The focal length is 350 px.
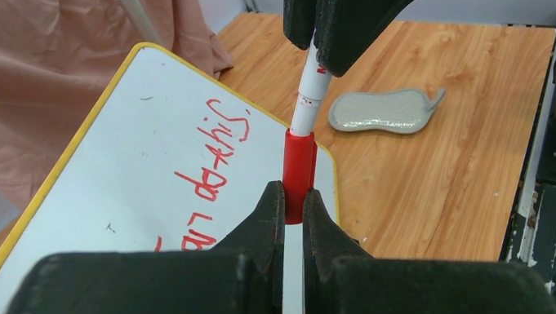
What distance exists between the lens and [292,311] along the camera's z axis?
0.084 metres

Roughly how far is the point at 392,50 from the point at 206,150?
0.456 meters

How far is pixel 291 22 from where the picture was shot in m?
0.107

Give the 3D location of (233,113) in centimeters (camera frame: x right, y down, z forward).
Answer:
(-4.9, -4.9, 39.9)

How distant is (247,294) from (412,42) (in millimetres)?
695

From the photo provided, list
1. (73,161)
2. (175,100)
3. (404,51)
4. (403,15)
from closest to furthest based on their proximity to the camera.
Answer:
(73,161) → (175,100) → (404,51) → (403,15)

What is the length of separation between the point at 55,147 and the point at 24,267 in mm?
256

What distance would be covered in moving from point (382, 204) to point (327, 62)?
1.208 feet

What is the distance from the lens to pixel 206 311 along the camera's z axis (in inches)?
1.21

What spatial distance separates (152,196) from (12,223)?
512 mm

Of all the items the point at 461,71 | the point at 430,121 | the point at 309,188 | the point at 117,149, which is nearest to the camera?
the point at 309,188

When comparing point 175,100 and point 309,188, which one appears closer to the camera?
point 309,188

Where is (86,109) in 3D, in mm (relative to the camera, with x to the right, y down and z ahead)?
(-250, -62, 469)

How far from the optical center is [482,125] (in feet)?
1.550

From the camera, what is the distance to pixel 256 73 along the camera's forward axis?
2.367 ft

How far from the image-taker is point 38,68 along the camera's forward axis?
392 mm

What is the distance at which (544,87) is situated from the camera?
48.7cm

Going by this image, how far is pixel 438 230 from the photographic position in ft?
1.299

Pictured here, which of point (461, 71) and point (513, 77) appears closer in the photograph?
point (513, 77)

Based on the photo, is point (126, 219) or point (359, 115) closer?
point (126, 219)

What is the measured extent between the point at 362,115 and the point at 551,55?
317 millimetres

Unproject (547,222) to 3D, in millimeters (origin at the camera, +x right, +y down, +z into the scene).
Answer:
(293, 71, 365)

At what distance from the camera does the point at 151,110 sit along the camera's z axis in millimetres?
330
